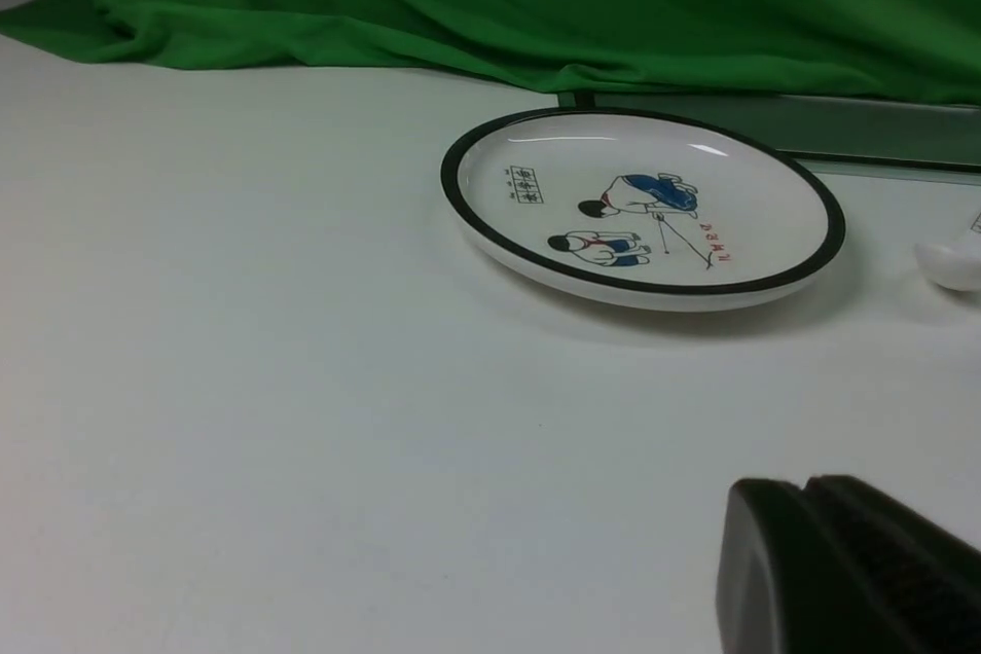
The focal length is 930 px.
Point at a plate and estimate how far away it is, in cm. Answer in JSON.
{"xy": [647, 211], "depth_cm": 46.2}
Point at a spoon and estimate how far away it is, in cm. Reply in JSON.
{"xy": [957, 267], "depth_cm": 41.6}
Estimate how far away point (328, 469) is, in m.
0.31
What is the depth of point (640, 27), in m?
0.61
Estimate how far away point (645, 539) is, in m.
0.29
